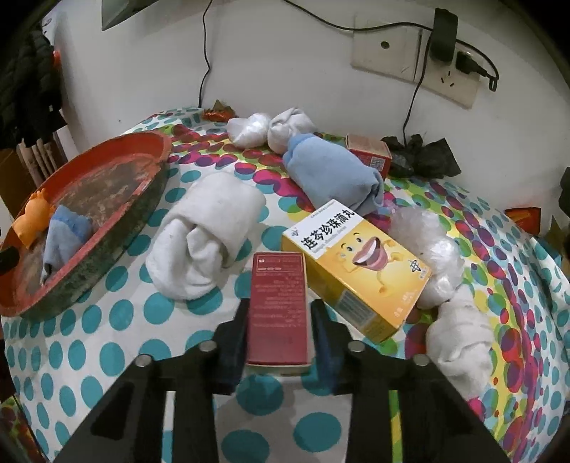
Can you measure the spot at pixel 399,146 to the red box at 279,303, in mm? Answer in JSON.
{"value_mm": 232}
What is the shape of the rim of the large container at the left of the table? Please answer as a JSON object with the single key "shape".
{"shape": "round"}
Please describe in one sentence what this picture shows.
A black gripper reaches towards a small reddish box on a table with a colourful dotted covering, surrounded by a yellow box with a cartoon face, several bundled cloth-like and plastic-like items, and a round container at the left.
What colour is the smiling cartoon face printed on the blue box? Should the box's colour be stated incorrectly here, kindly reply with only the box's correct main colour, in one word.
Yellow
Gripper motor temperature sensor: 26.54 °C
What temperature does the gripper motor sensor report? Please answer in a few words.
26.54 °C
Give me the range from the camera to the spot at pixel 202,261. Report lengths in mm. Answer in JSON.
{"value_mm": 119}
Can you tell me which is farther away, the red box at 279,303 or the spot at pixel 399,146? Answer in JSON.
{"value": "spot at pixel 399,146"}
